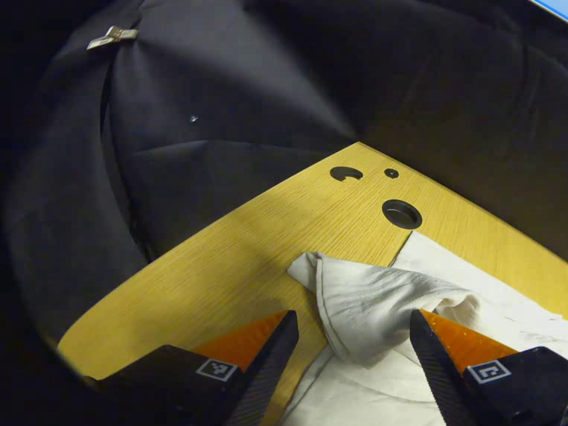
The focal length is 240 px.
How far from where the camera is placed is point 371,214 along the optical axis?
0.829 ft

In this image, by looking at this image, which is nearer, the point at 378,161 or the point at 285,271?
the point at 285,271

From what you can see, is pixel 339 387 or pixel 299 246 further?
pixel 299 246

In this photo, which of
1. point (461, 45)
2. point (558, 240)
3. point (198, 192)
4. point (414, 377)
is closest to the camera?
point (414, 377)

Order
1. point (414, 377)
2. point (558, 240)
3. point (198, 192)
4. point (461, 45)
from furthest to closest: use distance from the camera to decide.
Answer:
point (198, 192) → point (558, 240) → point (461, 45) → point (414, 377)

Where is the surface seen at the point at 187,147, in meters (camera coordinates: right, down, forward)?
(-0.199, -0.139, 0.433)

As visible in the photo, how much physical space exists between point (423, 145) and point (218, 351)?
0.361 m

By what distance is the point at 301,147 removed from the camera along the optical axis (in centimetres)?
42.5

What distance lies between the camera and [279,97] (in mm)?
358

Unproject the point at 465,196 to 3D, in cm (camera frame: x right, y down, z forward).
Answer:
(28.7, -2.9, 29.9)

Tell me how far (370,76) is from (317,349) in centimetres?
35.3

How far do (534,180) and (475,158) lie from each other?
0.097m

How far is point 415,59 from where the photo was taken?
0.642 ft

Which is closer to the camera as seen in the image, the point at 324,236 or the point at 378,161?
the point at 324,236

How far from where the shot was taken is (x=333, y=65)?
0.931 ft

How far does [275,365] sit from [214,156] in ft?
1.419

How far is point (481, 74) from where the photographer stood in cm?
14.7

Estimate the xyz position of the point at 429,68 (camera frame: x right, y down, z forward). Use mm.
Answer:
(153, -197, 190)

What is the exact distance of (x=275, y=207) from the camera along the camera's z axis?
247 millimetres

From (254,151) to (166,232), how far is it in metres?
0.310

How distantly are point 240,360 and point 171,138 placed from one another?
448 mm

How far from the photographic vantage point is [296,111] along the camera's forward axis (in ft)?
1.221

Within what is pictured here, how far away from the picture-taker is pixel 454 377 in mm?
53
